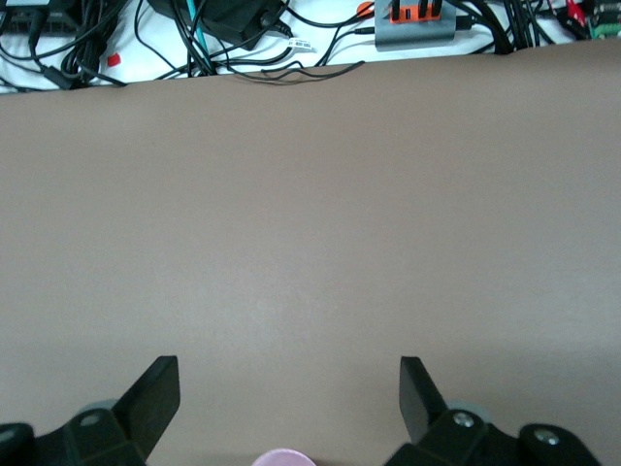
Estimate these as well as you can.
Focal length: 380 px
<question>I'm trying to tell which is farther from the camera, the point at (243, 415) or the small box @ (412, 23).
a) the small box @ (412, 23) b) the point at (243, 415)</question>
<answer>a) the small box @ (412, 23)</answer>
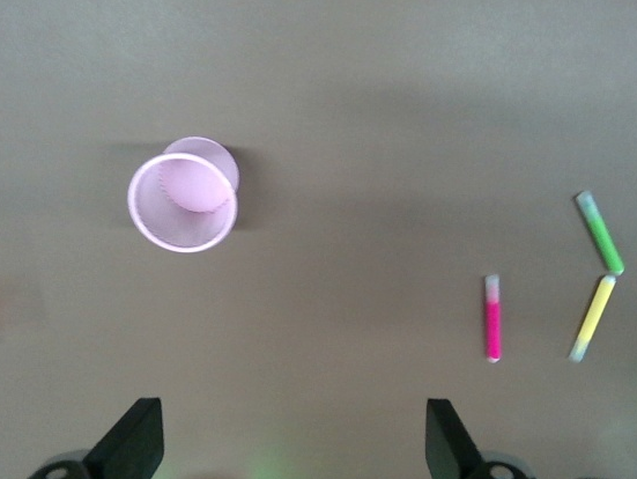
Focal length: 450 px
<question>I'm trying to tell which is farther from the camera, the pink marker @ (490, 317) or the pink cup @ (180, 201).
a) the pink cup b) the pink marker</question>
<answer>b) the pink marker</answer>
